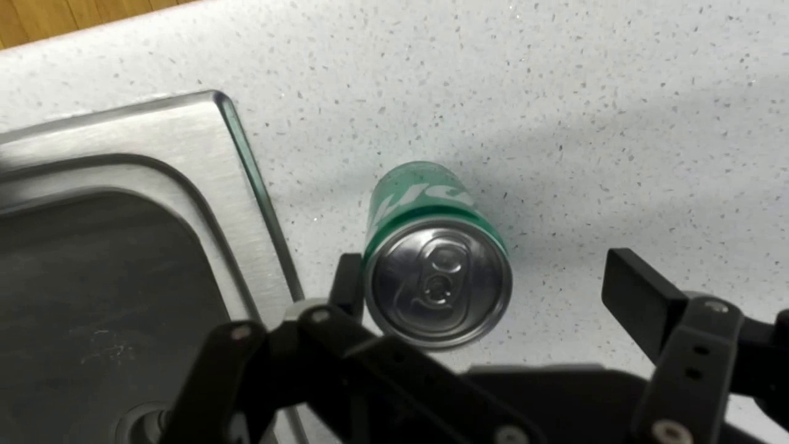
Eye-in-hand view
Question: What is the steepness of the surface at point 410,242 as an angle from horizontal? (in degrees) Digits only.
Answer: 6

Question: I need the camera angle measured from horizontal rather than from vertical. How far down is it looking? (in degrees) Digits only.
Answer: 72

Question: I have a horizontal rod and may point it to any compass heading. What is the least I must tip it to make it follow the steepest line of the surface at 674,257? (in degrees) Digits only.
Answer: 0

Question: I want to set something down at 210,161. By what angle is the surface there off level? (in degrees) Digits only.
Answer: 1

